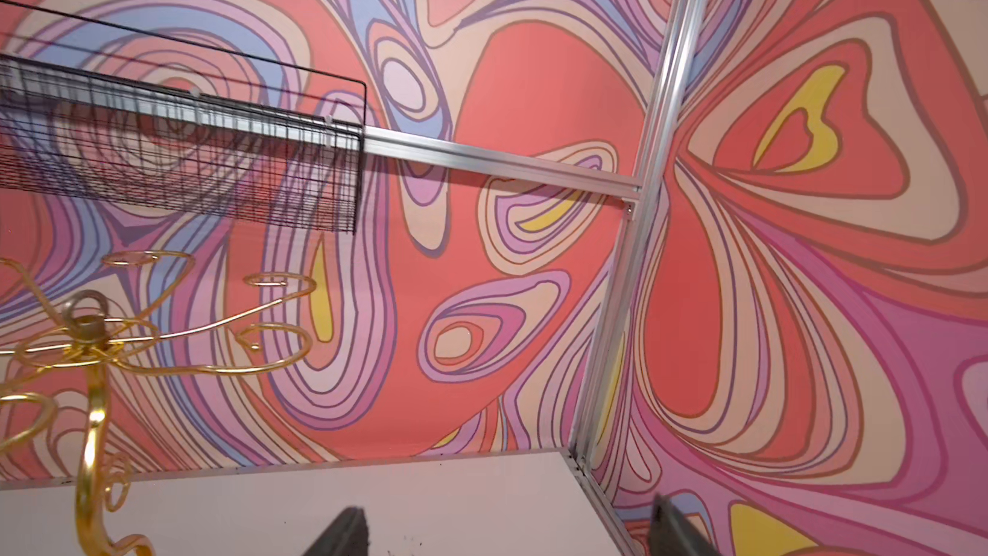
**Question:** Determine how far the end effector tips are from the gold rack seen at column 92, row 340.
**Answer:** approximately 26.4 centimeters

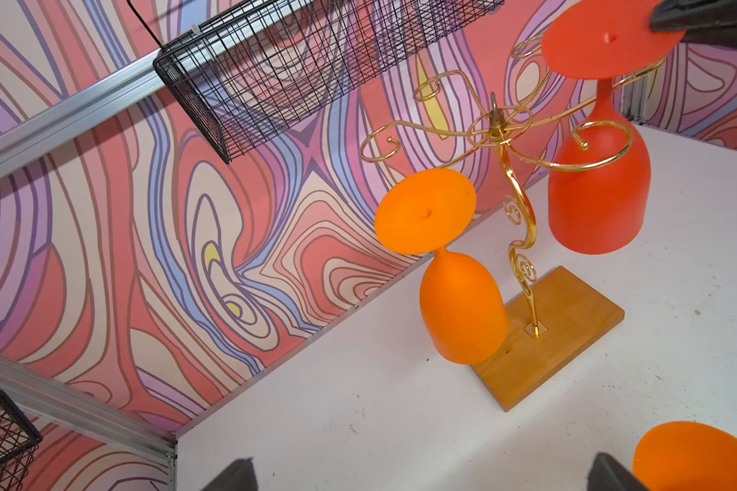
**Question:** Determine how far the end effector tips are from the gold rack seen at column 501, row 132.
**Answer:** approximately 28.4 centimeters

